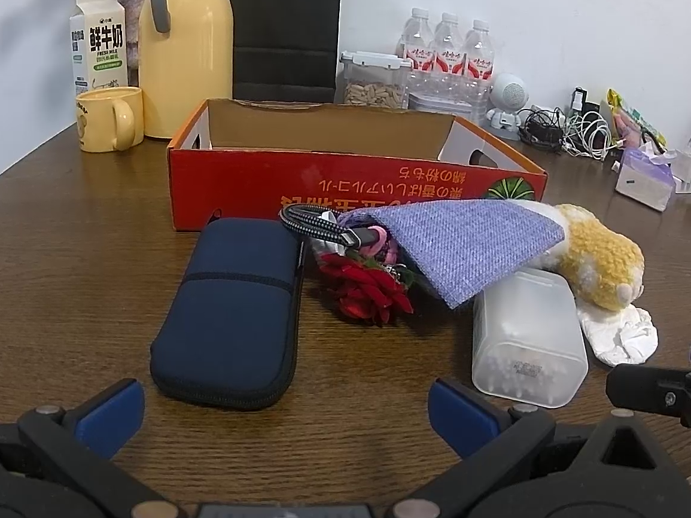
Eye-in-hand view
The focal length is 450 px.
Prompt: Of the left or right border of the picture, which does the cardboard box near (241, 160) sit nearer to?
Response: left

Prompt: If the picture were flipped upside down, would the yellow jug near (185, 14) be above the navy pouch near (225, 346)?
Response: no

Prompt: Which side of the image has the purple cloth near (464, 243) in it, right or left?
Response: right

